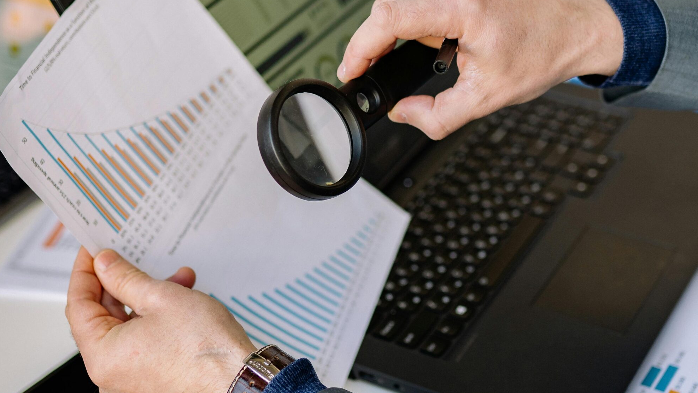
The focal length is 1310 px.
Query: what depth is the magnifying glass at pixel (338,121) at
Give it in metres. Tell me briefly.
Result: Around 0.727 meters.
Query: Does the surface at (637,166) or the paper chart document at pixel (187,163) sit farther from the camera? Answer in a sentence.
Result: It's the surface at (637,166).
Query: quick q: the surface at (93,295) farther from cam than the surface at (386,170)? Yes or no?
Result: no
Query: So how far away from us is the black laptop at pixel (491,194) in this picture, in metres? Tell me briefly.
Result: Looks like 0.933 meters.
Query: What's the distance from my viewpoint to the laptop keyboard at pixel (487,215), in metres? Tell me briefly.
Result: Somewhere near 0.913 meters.
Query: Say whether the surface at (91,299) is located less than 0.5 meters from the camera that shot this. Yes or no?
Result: no
